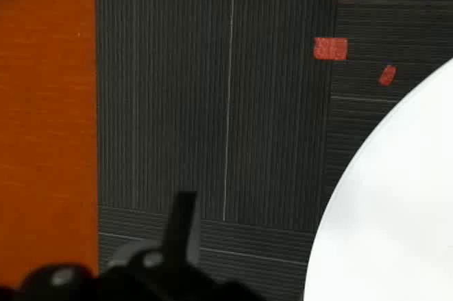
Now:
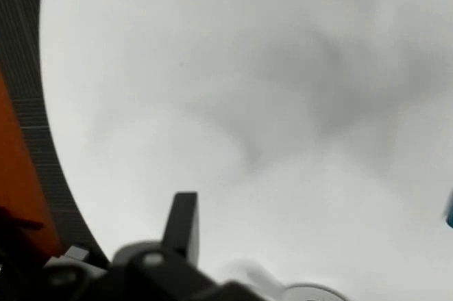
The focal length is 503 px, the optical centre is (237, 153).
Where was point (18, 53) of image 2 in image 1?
[120, 165]
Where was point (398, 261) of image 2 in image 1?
out of view
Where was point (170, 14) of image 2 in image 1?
out of view
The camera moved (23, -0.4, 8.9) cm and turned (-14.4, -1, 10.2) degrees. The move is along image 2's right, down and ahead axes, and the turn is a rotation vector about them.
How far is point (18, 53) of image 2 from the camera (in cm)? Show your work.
Same point in image 1: (120, 165)
Lens distortion: small
With the camera's turn undone = (120, 165) rotated by (14.4, 1, -10.2) degrees = (120, 58)
Parallax in x = 120 - 18 = 102 px
Pixels from centre = 120 - 237 = -117 px
Depth = (focal length × move right - pixels from centre × move ahead) / parallax = (503 × 23 - (-117) × 8.9) / 102 = (11569 - (-1041.3)) / 102 = 12610.3 / 102 = 123.6 cm
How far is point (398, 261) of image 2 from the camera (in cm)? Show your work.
Same point in image 1: out of view, so can't triangulate
Estimated depth ≈ 36.6 cm
